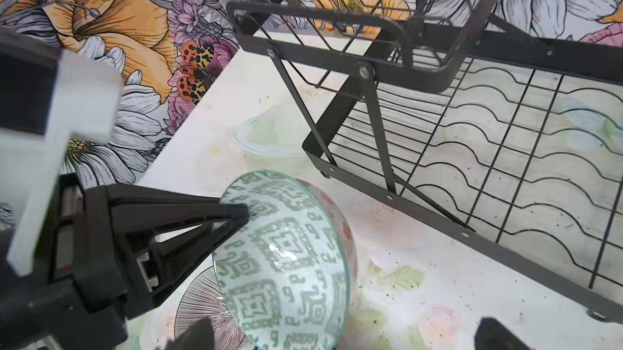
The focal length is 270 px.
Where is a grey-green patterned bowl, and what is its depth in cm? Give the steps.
Pixel: (282, 273)
Edge pixels: (219, 285), (342, 249)
Apparent span = sqrt((342 - 219)^2 + (285 - 249)^2) = 128 px
True span ≈ 9.9 cm
Distance from the camera = focal length * true span / apparent span = 270 * 9.9 / 128 = 20.9 cm
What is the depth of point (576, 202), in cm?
30.8
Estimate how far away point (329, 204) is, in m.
0.189
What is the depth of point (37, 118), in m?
0.103
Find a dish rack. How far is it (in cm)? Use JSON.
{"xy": [534, 144], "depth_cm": 35.0}
